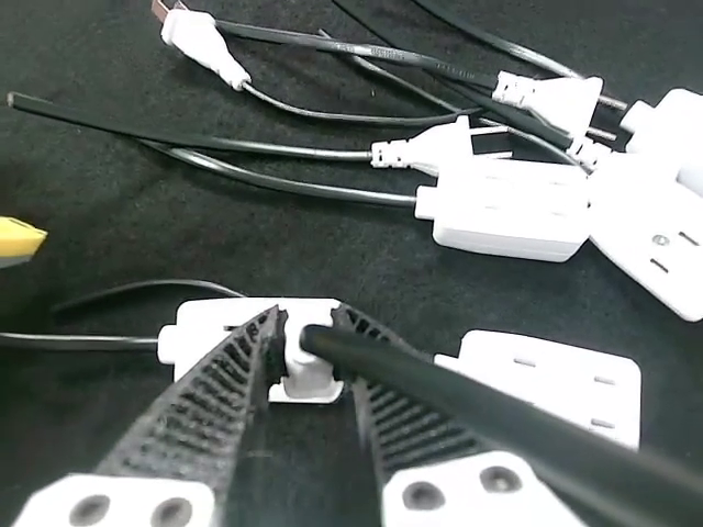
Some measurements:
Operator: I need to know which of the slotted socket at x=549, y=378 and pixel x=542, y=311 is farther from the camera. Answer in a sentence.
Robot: Between the slotted socket at x=549, y=378 and pixel x=542, y=311, the object deeper in the scene is pixel x=542, y=311.
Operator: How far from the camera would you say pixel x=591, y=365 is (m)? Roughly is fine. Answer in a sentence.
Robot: The distance from the camera to pixel x=591, y=365 is 0.14 m.
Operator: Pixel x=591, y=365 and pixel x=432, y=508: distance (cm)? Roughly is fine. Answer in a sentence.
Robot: Pixel x=591, y=365 and pixel x=432, y=508 sit about 9 cm from each other.
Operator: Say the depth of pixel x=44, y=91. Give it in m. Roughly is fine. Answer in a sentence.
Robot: Pixel x=44, y=91 is at a depth of 0.20 m.
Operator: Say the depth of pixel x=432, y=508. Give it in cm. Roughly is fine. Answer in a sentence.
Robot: The z-distance from the camera to pixel x=432, y=508 is 7 cm.
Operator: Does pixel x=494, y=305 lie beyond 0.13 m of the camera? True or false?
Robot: True
